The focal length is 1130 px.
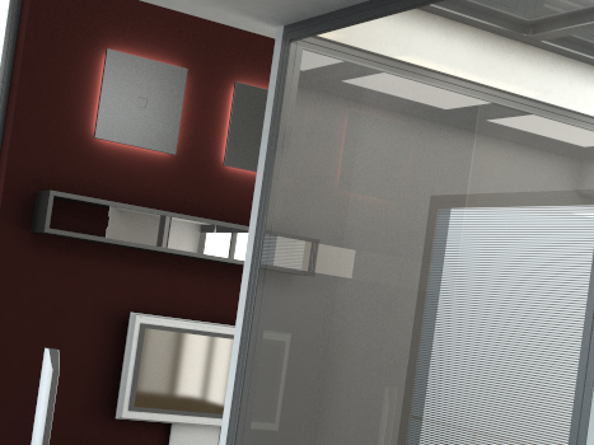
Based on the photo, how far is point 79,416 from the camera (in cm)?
837

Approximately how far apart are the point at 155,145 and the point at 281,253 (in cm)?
477

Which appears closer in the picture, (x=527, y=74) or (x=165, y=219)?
(x=527, y=74)

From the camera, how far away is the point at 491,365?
3038mm

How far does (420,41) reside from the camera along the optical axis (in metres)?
3.56

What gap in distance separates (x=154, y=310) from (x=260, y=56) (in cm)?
224

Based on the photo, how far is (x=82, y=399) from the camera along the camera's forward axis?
8.39 metres

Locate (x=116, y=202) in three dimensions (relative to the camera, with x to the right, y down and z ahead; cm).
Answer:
(-132, -14, 822)

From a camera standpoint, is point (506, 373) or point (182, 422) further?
point (182, 422)

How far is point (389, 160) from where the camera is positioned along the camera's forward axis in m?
3.59

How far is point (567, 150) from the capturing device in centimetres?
294

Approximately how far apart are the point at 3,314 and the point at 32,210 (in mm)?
789

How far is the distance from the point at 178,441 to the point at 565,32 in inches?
249

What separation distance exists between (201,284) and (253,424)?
16.2 feet

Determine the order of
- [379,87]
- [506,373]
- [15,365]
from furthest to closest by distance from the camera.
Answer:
[15,365]
[379,87]
[506,373]

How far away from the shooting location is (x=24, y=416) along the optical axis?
8.15 metres

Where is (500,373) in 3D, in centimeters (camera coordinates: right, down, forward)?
(54, 40, 301)

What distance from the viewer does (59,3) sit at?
8.32 metres

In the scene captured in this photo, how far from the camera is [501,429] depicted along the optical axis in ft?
9.73

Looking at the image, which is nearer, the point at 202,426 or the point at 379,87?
the point at 379,87

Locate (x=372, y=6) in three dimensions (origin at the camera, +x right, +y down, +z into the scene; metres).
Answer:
(0.25, -0.72, 3.82)

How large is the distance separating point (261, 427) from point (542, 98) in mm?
1613

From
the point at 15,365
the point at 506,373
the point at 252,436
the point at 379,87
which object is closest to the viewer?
the point at 506,373
